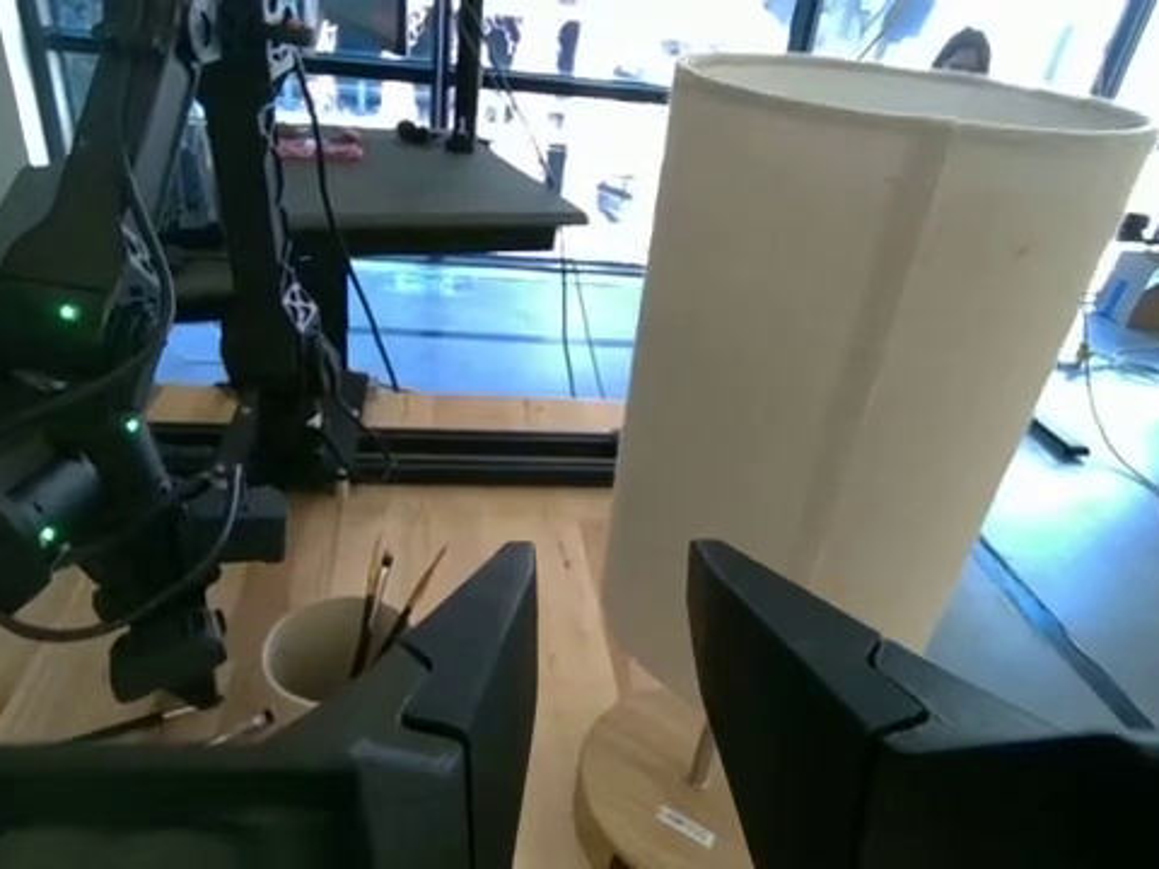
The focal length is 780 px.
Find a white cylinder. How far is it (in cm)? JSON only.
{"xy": [892, 201], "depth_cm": 21.2}
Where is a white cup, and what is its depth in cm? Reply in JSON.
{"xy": [312, 638], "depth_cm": 44.5}
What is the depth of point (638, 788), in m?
0.45
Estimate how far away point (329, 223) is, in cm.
97.7
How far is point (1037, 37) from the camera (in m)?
3.46
